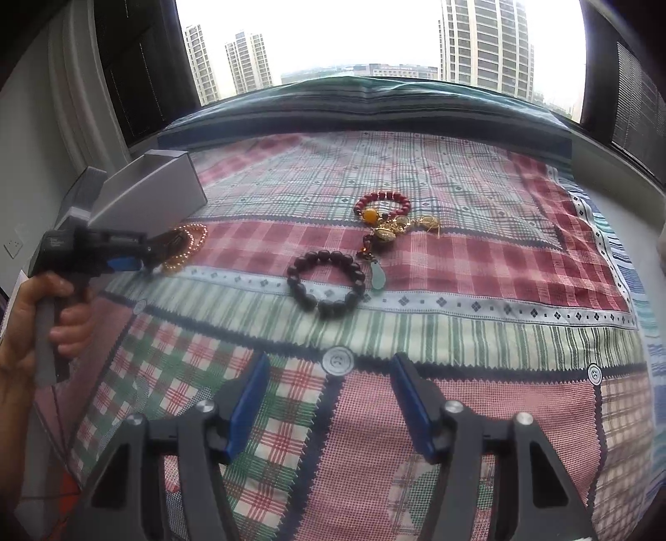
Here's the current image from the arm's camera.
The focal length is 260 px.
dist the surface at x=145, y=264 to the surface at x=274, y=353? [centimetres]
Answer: Roughly 21.2 cm
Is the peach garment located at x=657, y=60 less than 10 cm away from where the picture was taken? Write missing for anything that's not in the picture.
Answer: missing
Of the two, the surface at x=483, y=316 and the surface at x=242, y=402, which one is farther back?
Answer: The surface at x=483, y=316
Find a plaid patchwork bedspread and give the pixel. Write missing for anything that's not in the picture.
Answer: x=458, y=271
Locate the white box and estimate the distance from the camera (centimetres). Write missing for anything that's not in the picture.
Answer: x=153, y=192, 29.4 cm
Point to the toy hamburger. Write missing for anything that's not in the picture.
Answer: missing
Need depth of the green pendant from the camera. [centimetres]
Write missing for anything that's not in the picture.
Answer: Roughly 22.3 cm
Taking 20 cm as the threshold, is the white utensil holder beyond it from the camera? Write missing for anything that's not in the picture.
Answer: missing
